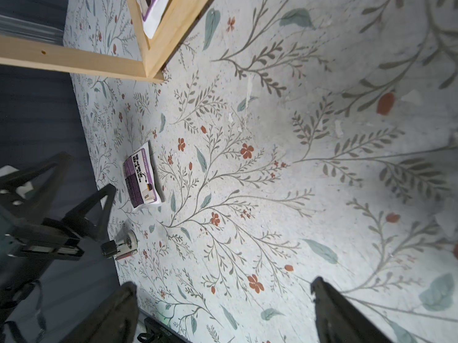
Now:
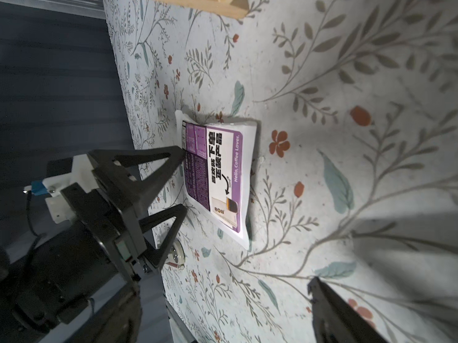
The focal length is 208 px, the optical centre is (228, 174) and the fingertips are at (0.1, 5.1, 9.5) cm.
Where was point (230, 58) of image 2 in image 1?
[157, 101]
